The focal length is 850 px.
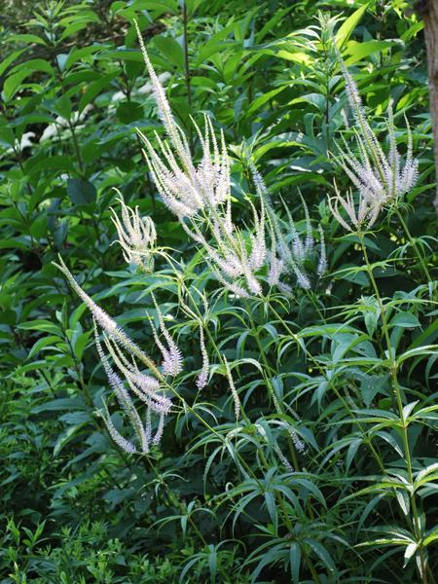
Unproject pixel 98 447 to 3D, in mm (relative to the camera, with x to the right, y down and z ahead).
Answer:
(-582, 751, 4105)

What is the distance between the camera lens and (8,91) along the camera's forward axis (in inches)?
215

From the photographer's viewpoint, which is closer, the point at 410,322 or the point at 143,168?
the point at 410,322

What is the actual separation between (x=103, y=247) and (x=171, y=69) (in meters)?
1.16

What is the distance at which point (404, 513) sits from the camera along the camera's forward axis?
2818 mm

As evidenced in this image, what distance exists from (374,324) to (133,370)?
82 cm

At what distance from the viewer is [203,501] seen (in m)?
4.29

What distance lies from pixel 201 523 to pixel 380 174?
1.98 m

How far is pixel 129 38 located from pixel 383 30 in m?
1.59

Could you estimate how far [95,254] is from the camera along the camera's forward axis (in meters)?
5.20

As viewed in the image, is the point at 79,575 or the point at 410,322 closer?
the point at 410,322

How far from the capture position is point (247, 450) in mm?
3703

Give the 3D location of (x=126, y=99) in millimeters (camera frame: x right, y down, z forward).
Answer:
(-650, -1344, 5934)

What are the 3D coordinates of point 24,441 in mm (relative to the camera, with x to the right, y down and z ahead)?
(-1099, 846, 4805)

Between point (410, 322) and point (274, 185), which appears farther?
point (274, 185)

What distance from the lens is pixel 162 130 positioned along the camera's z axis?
5039mm

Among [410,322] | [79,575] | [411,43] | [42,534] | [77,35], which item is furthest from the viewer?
[77,35]

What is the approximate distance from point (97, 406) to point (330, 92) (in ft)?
6.53

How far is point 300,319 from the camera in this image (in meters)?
3.87

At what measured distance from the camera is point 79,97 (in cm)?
905

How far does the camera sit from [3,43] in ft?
24.2

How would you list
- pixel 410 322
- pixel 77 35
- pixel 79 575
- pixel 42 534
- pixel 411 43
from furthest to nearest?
pixel 77 35 → pixel 411 43 → pixel 42 534 → pixel 79 575 → pixel 410 322

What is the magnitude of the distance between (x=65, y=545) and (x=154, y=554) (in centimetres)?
46
